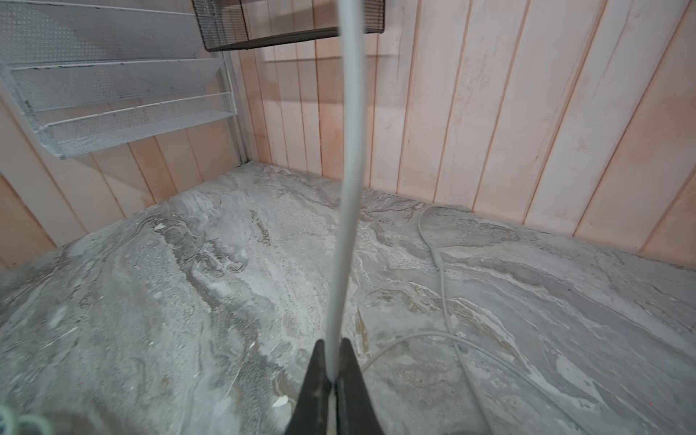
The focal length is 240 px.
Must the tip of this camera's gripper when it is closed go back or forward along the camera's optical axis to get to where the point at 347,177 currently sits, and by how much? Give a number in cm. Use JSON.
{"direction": "back", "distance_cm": 3.4}

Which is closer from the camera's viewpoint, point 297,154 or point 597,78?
point 597,78

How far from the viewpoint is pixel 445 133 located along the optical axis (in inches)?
16.92

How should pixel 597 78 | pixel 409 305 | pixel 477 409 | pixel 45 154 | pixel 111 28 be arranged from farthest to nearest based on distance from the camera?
pixel 45 154 → pixel 111 28 → pixel 597 78 → pixel 409 305 → pixel 477 409

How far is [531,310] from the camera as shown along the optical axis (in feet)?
0.858

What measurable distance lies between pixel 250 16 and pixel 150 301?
58.0cm

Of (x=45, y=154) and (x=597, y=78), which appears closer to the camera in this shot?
(x=597, y=78)

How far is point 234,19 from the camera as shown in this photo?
0.507 metres

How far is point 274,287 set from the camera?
313 millimetres

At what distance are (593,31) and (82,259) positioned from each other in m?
0.769

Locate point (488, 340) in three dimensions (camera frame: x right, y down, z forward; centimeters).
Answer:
(15.5, 11.8, 23.9)

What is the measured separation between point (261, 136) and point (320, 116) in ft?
0.734

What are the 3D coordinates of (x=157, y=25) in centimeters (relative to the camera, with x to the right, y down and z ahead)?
(-30.9, -31.4, 43.6)

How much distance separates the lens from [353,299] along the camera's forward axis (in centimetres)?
28.9

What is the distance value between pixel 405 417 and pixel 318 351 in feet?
0.556

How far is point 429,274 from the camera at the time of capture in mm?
311

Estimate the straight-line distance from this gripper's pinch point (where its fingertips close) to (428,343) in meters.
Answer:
0.189

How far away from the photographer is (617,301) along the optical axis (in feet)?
0.863

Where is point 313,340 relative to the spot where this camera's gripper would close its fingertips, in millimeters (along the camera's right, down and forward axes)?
(-17, 73, 156)

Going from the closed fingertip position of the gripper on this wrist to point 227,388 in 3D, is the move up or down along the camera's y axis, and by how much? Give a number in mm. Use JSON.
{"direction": "down", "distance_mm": 98}

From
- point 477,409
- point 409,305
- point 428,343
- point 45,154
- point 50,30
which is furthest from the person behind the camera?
point 45,154

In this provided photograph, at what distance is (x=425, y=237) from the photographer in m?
0.370

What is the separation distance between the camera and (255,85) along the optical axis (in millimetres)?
638

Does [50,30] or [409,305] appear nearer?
[409,305]

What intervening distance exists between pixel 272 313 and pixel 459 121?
15.82 inches

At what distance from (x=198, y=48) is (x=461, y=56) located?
54.2 cm

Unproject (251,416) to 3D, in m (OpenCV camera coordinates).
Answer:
(-0.065, 0.158, 0.201)
